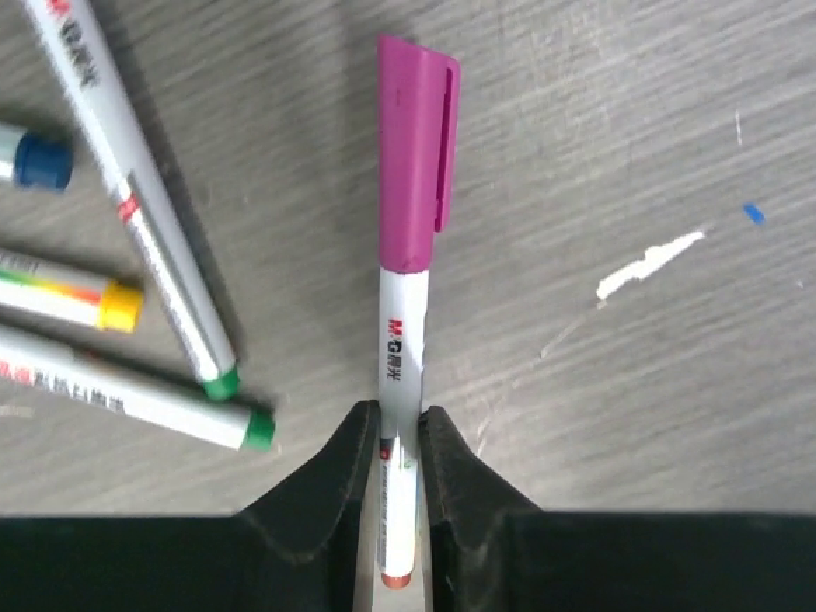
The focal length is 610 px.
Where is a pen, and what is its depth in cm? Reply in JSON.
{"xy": [182, 291], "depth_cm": 13.6}
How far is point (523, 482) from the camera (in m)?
0.20
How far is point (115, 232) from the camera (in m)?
0.13
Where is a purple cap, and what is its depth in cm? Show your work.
Position in the image: (418, 70)
Edges: (418, 47), (418, 271)
Size in pixels = 271 - 47 = 224 px
Actual size ≈ 3.9 cm
Distance = focal length · actual size / size in pixels = 610 · 3.9 / 224 = 10.6 cm
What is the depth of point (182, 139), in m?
0.12
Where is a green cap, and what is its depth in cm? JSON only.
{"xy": [261, 427], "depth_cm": 16.2}
